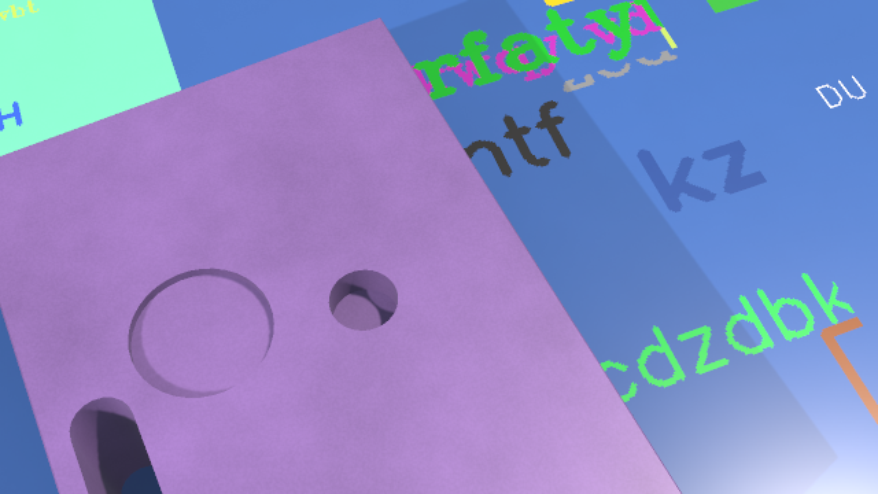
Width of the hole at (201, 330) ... 4.2 centimetres
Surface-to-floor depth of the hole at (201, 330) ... 0.3 centimetres
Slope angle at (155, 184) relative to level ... 0°
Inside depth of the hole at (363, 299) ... 1.2 centimetres
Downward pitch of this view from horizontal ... 58°
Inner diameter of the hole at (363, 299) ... 2.0 centimetres
